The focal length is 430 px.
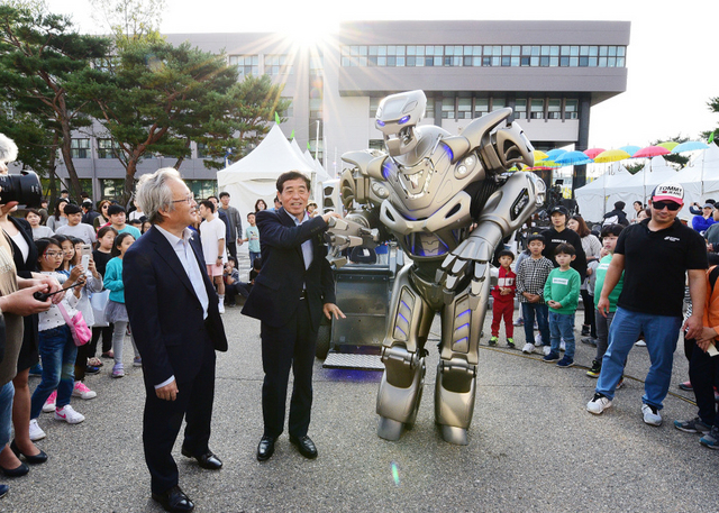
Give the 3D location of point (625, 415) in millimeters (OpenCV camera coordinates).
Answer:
(2196, 1319, 3525)

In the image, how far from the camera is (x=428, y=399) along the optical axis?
12.9ft

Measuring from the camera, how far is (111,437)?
10.2 ft

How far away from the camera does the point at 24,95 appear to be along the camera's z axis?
18500 millimetres

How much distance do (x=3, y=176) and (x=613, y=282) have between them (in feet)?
14.0

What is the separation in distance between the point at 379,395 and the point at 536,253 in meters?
2.93

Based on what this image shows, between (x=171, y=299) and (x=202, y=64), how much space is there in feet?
65.0

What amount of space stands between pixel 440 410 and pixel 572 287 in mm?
2377

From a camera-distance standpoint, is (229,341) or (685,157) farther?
(685,157)

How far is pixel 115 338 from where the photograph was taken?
427cm

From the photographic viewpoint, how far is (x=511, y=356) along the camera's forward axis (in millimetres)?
5016

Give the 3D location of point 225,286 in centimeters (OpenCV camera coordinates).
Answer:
(-235, 53, 746)

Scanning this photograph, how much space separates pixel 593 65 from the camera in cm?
3055

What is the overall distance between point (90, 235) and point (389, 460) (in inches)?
199

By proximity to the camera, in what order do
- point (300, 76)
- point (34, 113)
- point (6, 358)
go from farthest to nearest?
point (300, 76) → point (34, 113) → point (6, 358)

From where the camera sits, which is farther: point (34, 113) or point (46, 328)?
point (34, 113)

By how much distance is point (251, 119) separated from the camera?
75.2ft

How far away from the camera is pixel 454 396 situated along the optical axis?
124 inches

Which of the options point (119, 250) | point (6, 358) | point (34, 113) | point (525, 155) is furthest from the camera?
point (34, 113)

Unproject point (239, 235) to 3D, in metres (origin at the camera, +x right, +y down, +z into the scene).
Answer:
(-2.45, -0.44, 8.72)

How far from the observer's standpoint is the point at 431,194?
115 inches

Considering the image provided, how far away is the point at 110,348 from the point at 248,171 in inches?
302

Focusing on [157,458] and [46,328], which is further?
[46,328]
